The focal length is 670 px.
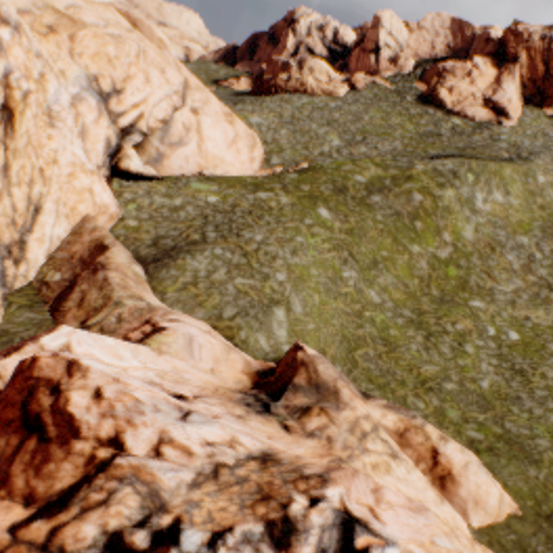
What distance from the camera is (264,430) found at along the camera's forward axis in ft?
75.2

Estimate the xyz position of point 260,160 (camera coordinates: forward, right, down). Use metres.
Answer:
(54.57, -0.90, -8.92)

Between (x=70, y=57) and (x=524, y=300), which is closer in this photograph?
(x=70, y=57)

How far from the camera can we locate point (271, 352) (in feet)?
104

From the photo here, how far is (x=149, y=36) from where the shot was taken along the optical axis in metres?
47.5

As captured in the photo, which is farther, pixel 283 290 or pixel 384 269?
pixel 384 269

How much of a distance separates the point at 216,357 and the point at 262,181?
72.2 ft

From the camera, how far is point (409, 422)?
26292mm

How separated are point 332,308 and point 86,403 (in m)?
20.9

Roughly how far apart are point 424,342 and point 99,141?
2182cm

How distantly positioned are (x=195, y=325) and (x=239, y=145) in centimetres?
2542

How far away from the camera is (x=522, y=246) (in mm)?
51209

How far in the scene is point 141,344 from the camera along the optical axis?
2747 cm

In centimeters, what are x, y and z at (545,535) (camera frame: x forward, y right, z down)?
(2396, 1040, 999)

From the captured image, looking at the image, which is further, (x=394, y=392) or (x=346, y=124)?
(x=346, y=124)

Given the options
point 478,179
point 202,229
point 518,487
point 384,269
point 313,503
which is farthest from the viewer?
point 478,179

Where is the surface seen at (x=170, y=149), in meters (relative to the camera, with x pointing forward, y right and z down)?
(47.07, -6.74, -8.23)

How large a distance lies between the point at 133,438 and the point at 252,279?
19352mm

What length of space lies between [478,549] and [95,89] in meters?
34.1

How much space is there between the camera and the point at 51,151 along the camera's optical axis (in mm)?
34873

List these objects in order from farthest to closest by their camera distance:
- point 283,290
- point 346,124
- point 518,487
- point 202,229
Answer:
point 346,124
point 202,229
point 283,290
point 518,487

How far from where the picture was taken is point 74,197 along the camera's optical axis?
36336 millimetres

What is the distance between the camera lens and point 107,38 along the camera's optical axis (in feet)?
136
